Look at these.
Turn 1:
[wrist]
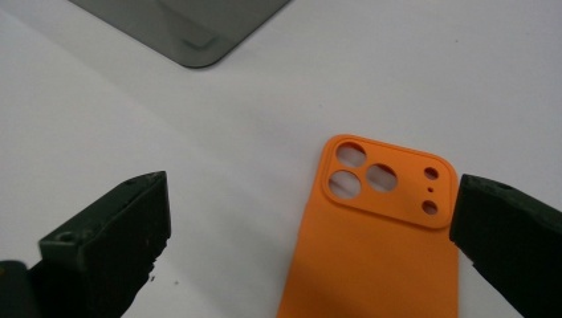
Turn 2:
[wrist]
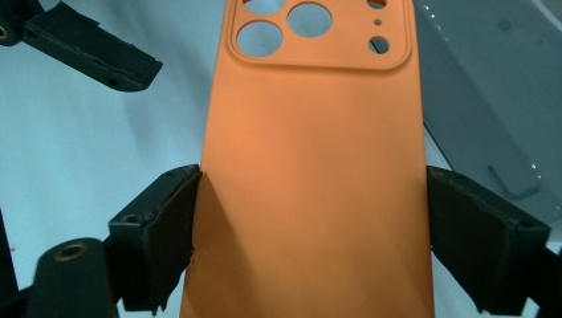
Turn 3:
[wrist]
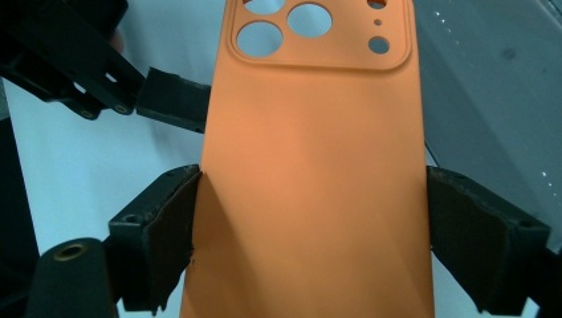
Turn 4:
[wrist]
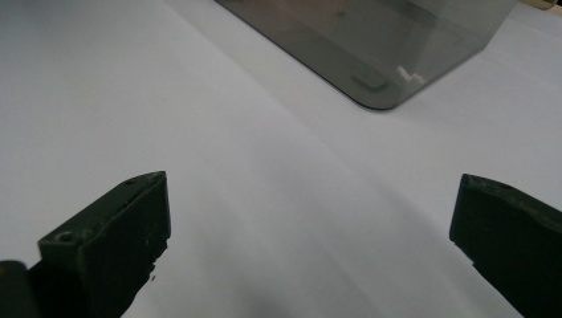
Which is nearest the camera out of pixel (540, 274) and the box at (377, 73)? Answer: Pixel (540, 274)
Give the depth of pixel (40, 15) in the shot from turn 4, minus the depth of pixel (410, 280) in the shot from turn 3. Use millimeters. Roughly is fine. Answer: 179 mm
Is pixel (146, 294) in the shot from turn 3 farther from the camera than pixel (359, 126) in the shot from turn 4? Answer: No
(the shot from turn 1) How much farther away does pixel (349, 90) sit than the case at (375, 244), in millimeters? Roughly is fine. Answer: Approx. 61 mm
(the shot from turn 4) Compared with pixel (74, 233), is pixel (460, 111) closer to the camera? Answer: No
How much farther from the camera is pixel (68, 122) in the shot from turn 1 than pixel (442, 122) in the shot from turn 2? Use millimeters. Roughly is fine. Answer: 25 mm
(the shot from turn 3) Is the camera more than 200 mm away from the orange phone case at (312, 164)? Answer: No
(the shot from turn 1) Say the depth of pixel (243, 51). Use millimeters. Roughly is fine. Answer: Approx. 220 mm
